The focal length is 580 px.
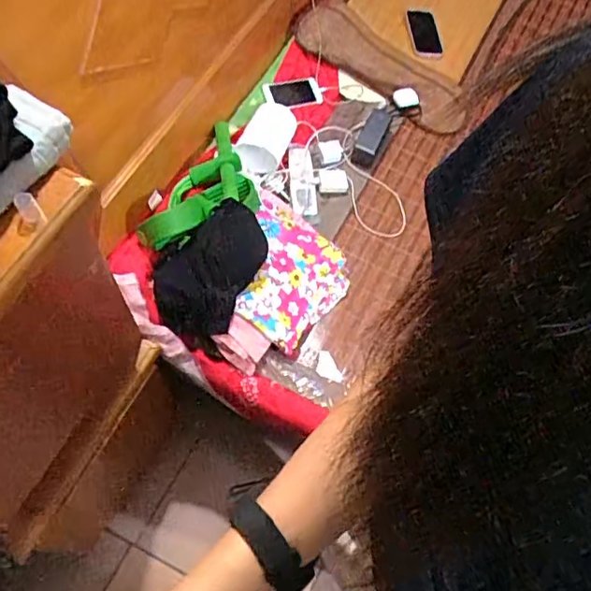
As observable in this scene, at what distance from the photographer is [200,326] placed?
1.033 meters

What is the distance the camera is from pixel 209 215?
1025 millimetres

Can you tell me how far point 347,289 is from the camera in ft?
3.662

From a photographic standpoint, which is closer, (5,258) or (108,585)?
(5,258)

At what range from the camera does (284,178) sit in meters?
1.153

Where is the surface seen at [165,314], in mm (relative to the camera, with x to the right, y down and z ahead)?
(-229, 34, 1023)

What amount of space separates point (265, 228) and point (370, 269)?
0.738 feet

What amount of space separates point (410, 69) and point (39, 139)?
0.887 meters

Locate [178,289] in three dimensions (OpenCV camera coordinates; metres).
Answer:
(-0.204, -0.011, 1.014)

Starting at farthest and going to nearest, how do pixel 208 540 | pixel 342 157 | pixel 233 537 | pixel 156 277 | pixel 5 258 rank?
pixel 208 540
pixel 342 157
pixel 156 277
pixel 5 258
pixel 233 537

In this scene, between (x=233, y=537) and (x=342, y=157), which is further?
(x=342, y=157)

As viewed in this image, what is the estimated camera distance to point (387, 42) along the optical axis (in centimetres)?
125.2

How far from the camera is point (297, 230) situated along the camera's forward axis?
43.79 inches

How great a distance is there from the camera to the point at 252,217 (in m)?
1.051

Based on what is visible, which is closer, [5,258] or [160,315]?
[5,258]

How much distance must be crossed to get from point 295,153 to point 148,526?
0.863 metres

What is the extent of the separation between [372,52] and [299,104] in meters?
0.204

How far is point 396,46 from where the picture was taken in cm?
125.4

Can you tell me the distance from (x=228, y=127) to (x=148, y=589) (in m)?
1.023

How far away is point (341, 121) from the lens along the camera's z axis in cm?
122.7

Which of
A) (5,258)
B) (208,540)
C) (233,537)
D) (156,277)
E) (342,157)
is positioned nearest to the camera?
(233,537)

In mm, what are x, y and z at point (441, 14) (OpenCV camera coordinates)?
(334, -641, 1329)

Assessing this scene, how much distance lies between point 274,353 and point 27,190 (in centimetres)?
54.3
